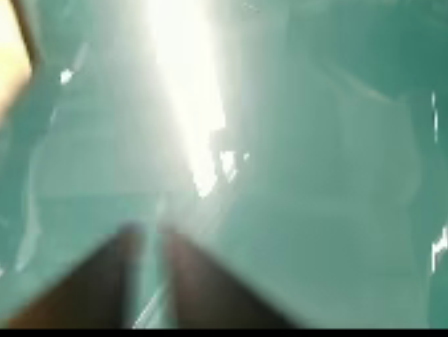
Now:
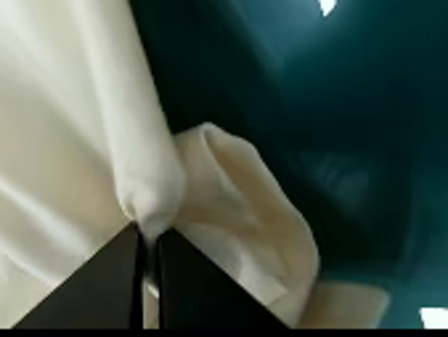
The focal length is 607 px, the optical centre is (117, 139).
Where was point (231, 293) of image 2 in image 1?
on the gripper
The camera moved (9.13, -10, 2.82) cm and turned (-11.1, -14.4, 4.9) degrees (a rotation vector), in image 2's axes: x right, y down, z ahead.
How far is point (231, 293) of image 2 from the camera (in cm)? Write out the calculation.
Match in image 1: it moves with the camera, so can't triangulate
Depth ≈ 14.1 cm
